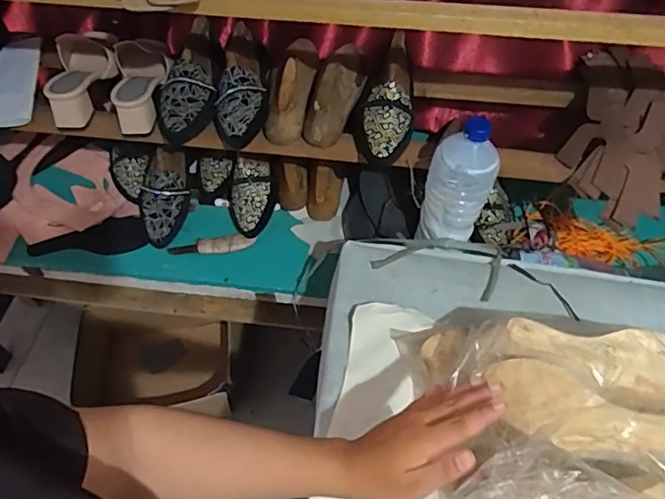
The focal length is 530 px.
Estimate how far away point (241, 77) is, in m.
0.795
